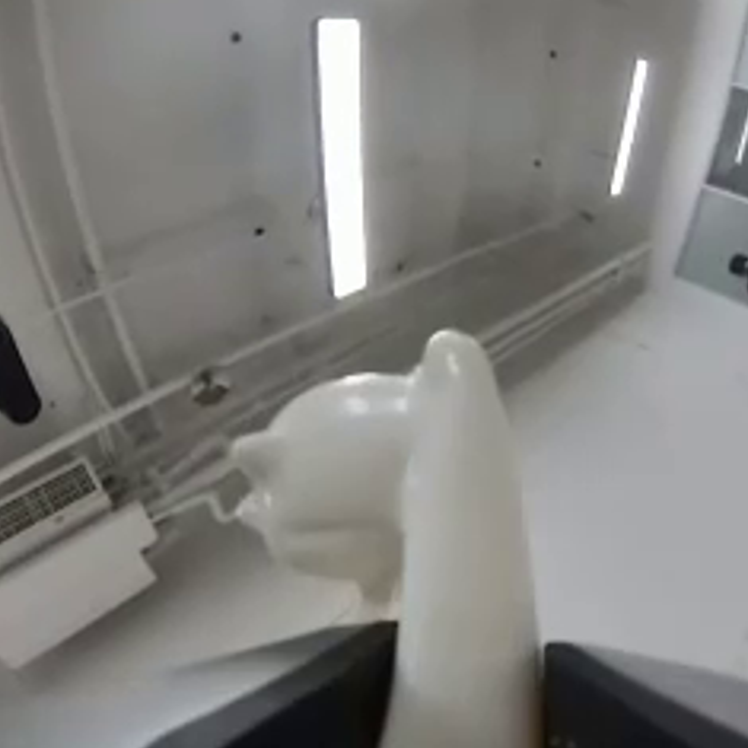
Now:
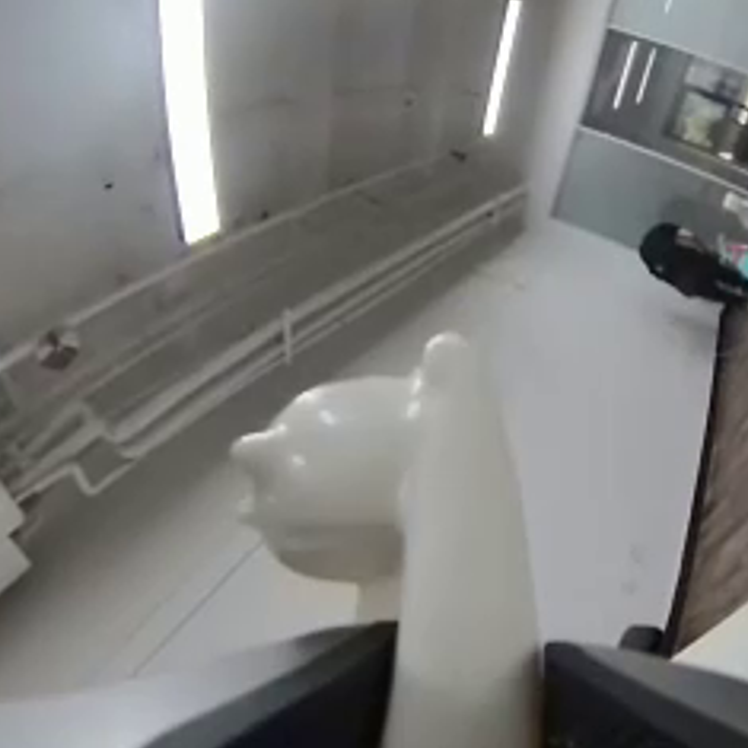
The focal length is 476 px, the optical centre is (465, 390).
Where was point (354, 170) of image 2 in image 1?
[484, 227]
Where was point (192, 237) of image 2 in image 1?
[341, 290]
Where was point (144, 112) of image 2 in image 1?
[299, 170]
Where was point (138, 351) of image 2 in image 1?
[278, 391]
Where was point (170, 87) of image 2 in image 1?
[328, 152]
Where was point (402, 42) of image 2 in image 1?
[532, 105]
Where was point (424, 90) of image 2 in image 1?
[552, 150]
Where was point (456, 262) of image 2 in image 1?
[579, 320]
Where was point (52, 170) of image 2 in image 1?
[209, 218]
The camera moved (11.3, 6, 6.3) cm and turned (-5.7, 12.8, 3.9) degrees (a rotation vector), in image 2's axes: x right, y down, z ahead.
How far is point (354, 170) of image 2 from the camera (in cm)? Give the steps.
Same point in image 1: (484, 227)
Lens distortion: too large to triangulate
Depth by eye ≈ 406.4 cm
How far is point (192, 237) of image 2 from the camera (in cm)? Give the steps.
Same point in image 1: (341, 290)
Lens distortion: too large to triangulate
Depth by eye ≈ 191.6 cm
